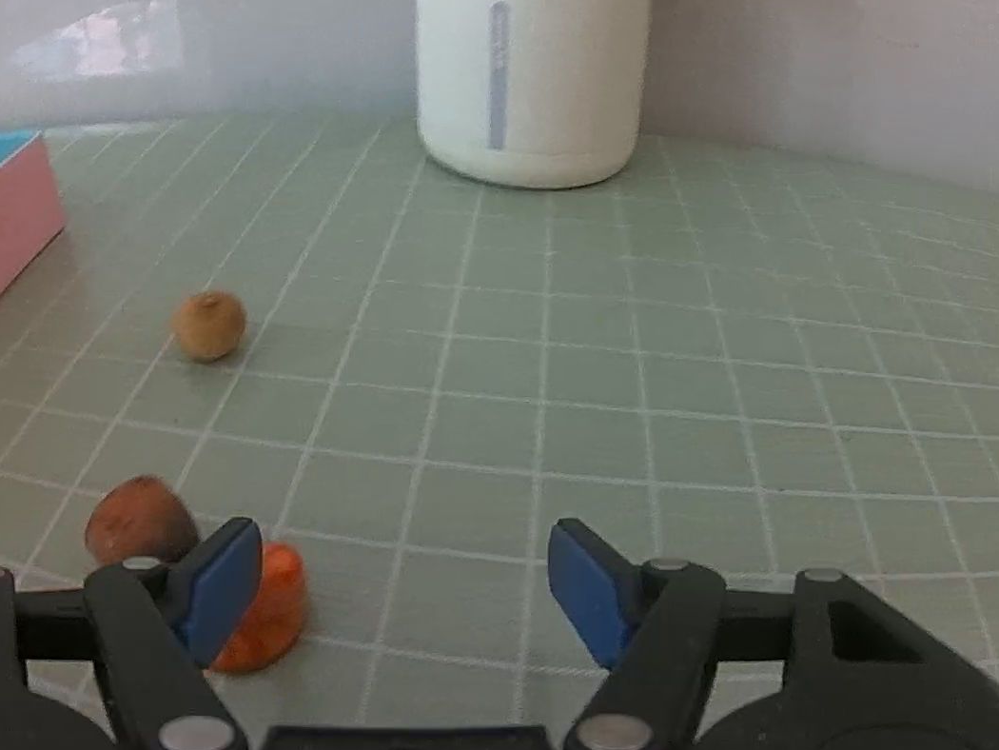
(1) If someone who confuses left with right were asked to point at the object on the left here, which would they point at, the small tan fruit at (210, 322) or the white thermos jug?
Solution: the white thermos jug
(2) Seen from the camera, in which direction would pushing the white thermos jug sideways first bring it nearer to the small tan fruit at (210, 322): left or right?
Solution: left
